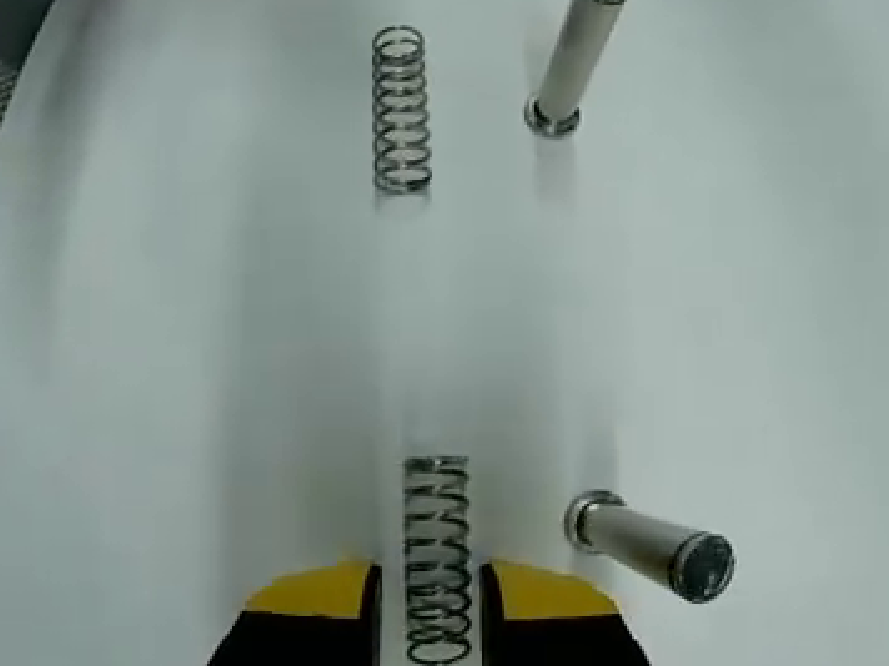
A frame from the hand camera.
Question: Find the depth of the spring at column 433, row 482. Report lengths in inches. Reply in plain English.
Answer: In camera coordinates, the spring at column 433, row 482 has a depth of 4.9 inches.

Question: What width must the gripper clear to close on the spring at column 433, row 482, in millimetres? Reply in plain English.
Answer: A grasp on the spring at column 433, row 482 requires a jaw opening of about 15 millimetres.

